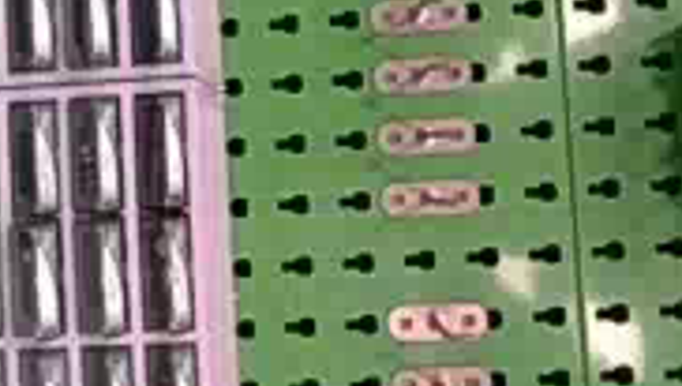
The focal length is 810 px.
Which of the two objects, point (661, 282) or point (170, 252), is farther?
point (661, 282)

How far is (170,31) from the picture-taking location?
507mm

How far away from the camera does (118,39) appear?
0.508 metres

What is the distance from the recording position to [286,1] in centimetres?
66.1

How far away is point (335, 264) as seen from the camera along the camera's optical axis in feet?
2.198

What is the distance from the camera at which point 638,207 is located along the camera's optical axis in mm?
674

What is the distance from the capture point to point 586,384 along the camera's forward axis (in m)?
0.678

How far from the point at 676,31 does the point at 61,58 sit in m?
0.479

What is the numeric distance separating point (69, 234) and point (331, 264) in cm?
23.2

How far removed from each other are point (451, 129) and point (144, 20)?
0.892 feet

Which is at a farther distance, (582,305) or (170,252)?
(582,305)

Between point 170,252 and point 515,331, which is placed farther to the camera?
point 515,331

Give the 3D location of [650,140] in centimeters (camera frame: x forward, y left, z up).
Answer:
(67.2, -24.4, 4.4)

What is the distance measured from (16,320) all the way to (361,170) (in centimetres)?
29.2

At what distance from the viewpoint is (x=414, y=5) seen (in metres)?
0.661

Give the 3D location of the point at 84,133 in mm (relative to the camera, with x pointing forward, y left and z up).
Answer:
(511, 167, 39)

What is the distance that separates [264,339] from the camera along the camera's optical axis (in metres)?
0.672

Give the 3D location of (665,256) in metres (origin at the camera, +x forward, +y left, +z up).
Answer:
(0.675, -0.253, -0.049)

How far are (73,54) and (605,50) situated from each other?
1.373ft

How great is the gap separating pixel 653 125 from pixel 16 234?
495 mm

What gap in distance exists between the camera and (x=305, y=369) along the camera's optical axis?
0.673m
